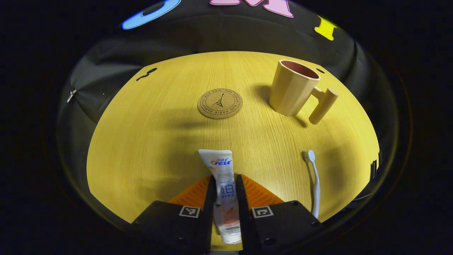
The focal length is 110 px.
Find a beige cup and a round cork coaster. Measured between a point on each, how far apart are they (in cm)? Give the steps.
Beige cup: pixel (296, 79), depth ≈ 12.7 cm
Round cork coaster: pixel (221, 101), depth ≈ 22.1 cm
Difference across the image ≈ 11.5 cm
Depth difference = 22.1 - 12.7 = 9.4 cm
Total distance = √(difference across the image² + depth difference²) = √(11.5² + 9.4²) = 14.9 cm
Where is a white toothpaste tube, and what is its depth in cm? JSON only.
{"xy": [217, 158], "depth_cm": 13.1}
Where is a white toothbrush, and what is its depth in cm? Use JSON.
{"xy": [309, 157], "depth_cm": 14.0}
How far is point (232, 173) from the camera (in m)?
0.127
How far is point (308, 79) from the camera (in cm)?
11.7
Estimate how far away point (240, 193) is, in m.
0.096
